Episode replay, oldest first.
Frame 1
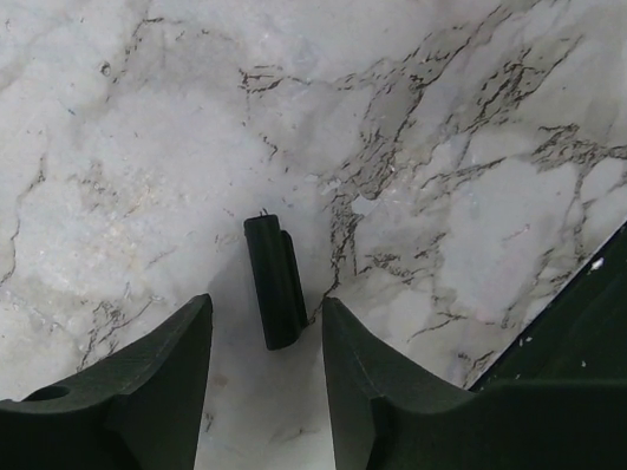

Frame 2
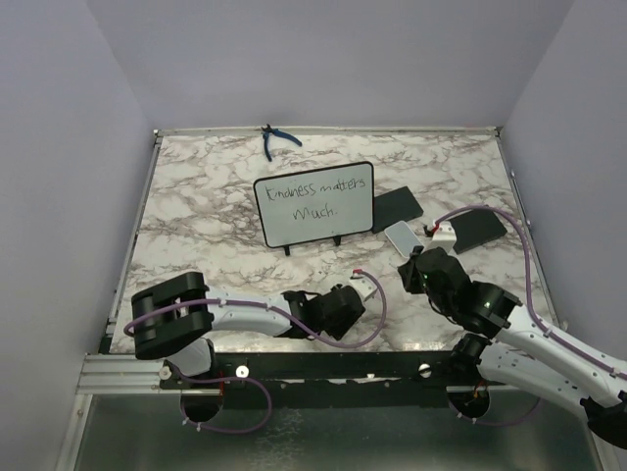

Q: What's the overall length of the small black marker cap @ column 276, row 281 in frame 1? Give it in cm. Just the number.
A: 4.4
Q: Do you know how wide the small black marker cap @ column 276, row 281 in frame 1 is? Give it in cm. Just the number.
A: 1.5
